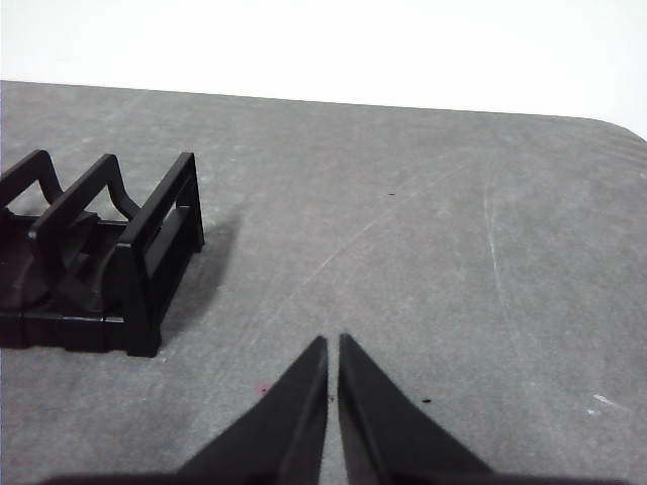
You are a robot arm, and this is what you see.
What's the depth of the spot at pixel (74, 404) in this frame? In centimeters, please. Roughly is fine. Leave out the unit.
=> 24
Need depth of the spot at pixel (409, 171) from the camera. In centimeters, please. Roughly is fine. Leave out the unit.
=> 50
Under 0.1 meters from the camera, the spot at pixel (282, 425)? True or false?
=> true
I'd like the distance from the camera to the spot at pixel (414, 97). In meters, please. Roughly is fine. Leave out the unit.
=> 0.69
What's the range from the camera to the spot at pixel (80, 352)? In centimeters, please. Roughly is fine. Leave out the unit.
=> 27
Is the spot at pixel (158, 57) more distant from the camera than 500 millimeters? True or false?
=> true
